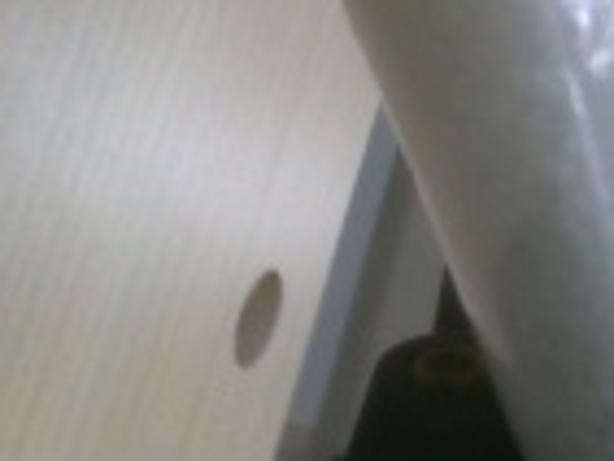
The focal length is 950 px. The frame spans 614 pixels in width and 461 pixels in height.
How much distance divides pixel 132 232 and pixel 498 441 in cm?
30.2

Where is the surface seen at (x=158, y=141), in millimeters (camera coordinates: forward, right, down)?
(360, -50, -33)

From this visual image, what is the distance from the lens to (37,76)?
11.38 inches

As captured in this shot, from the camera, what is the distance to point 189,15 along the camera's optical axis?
0.354 m

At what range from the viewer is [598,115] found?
0.060 metres

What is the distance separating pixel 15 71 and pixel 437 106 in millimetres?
236

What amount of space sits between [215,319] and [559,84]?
1.293 feet

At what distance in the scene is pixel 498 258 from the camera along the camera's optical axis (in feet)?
0.215

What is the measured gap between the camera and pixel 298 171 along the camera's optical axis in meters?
0.489

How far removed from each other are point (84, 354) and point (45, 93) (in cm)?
10.2

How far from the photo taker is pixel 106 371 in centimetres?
37.1

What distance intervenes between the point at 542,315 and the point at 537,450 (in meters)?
0.011

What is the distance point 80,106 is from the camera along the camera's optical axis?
0.313 m

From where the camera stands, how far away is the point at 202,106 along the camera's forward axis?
0.382 meters

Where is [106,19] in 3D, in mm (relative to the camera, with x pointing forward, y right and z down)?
(311, -60, -66)

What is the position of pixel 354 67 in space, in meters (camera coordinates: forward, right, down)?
(0.525, 0.027, -0.090)

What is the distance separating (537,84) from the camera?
6.0 cm

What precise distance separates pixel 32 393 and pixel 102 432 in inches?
2.12
